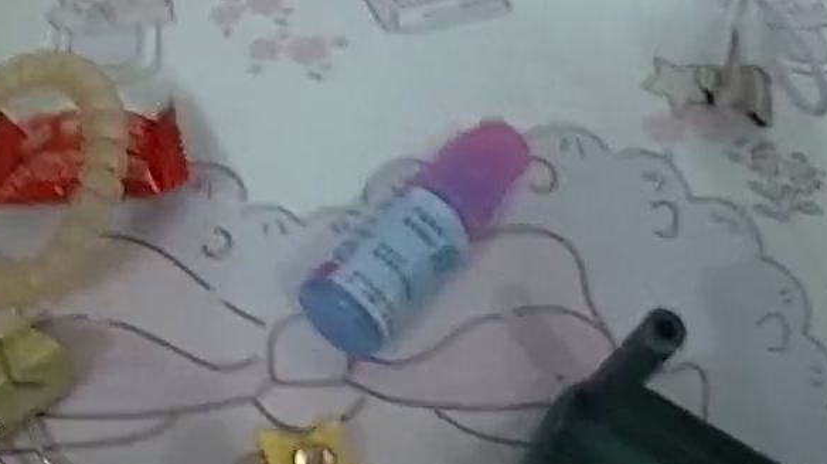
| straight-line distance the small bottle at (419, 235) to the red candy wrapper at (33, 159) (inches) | 3 |
